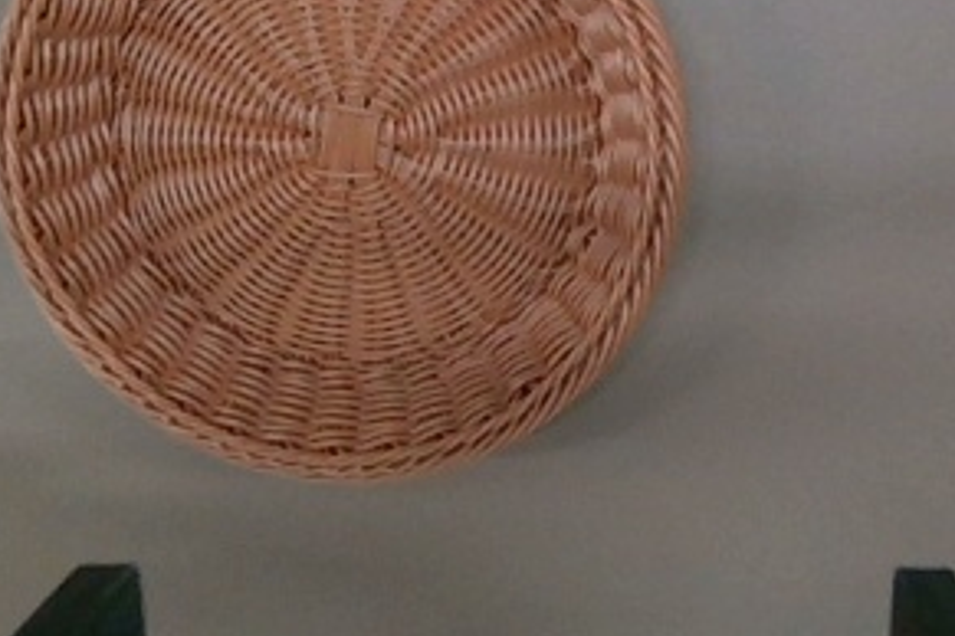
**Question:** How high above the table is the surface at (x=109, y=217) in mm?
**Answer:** 19 millimetres.

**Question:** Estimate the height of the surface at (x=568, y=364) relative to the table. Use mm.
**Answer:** 52 millimetres.

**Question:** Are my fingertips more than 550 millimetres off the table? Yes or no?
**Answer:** No.

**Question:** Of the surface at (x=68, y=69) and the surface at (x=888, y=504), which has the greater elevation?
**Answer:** The surface at (x=68, y=69).

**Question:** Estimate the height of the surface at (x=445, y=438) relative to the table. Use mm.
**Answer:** 50 millimetres.

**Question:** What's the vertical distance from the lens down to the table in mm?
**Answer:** 583 millimetres.

